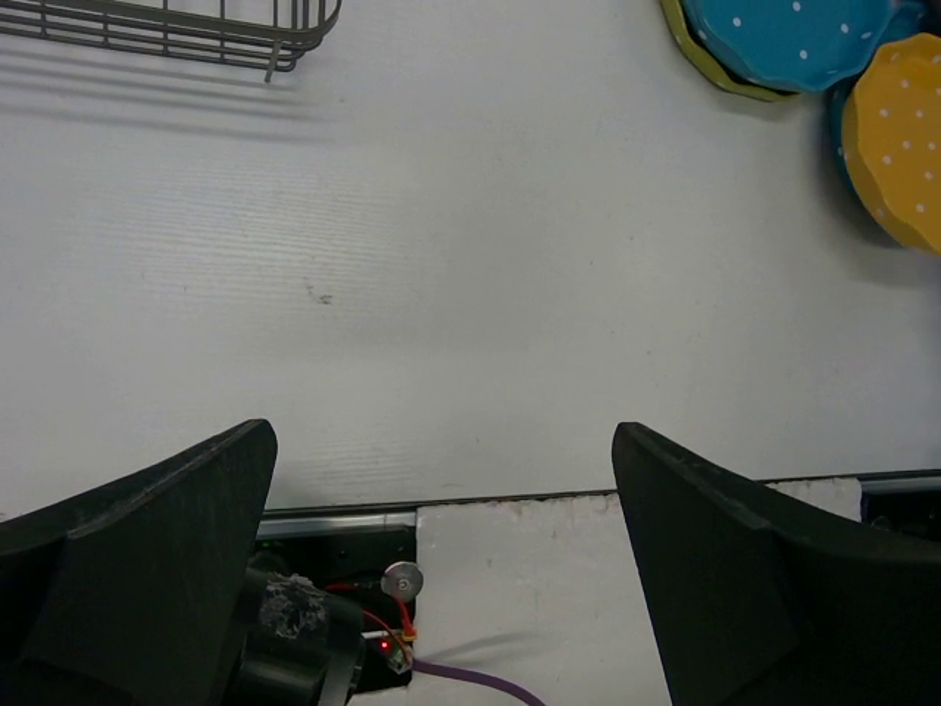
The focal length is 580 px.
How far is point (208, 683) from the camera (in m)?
0.112
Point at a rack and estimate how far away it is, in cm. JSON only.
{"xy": [262, 36], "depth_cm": 26.4}
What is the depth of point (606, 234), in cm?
42.6
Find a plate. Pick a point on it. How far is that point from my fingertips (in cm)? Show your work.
Where the fingertips would meet: pixel (443, 427), depth ≈ 14.9 cm
Plate: pixel (893, 106), depth ≈ 44.8 cm
Forward = object depth - fingertip depth = 44.8 - 14.9 = 29.9 cm
Right of the fingertips ≈ 34.4 cm
Down from the fingertips ≈ -21.8 cm
Total distance = √(forward² + right² + down²) = √(29.9² + 34.4² + (-21.8)²) = 50.5 cm
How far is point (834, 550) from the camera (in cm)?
6.3
